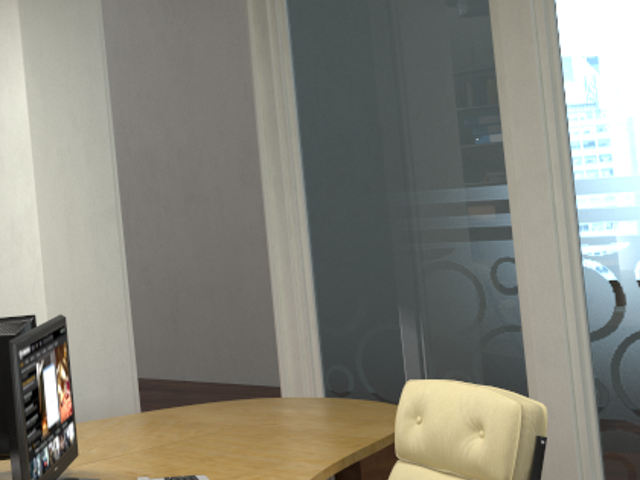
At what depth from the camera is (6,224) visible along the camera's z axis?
6478 millimetres

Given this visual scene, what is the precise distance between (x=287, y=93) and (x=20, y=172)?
1.87 metres

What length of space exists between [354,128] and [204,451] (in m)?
2.88

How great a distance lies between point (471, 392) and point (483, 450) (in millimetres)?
205

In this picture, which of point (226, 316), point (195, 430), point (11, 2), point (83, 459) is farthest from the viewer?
point (226, 316)

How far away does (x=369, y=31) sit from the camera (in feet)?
24.4

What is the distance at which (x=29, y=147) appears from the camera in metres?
6.34

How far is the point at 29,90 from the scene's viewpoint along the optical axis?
6346 mm

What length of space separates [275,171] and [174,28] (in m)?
4.47

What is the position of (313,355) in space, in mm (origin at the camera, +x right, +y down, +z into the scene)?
(-47, 633, 7802)

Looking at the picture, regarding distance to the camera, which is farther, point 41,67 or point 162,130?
point 162,130

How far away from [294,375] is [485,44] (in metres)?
2.06

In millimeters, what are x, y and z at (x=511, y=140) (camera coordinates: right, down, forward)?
(857, -475, 6975)

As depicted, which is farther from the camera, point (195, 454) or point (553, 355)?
point (553, 355)

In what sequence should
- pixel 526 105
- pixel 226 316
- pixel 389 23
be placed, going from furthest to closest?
pixel 226 316 → pixel 389 23 → pixel 526 105

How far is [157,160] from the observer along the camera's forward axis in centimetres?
1213

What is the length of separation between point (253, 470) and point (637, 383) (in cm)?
263

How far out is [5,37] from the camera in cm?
637

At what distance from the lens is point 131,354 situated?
685cm

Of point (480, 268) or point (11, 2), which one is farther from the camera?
point (480, 268)

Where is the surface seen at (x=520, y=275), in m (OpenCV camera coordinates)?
(0.90, 0.16, 7.04)

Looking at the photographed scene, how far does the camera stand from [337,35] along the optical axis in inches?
297

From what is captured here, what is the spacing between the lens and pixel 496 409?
440cm
